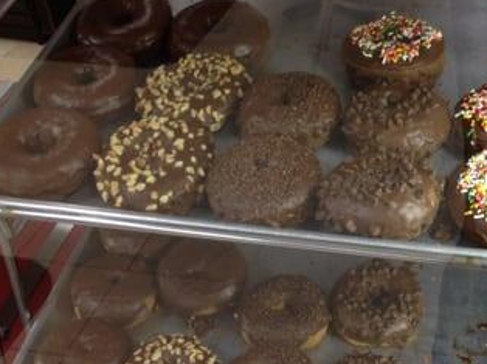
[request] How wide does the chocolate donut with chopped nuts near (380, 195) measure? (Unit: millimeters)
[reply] roughly 88 mm
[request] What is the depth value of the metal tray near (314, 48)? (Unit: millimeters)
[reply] It's 1058 mm away.
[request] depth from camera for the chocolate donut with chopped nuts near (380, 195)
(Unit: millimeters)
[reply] 930 mm or so.
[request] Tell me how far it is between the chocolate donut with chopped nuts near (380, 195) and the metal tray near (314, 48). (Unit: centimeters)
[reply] About 18.3 cm, straight-line.
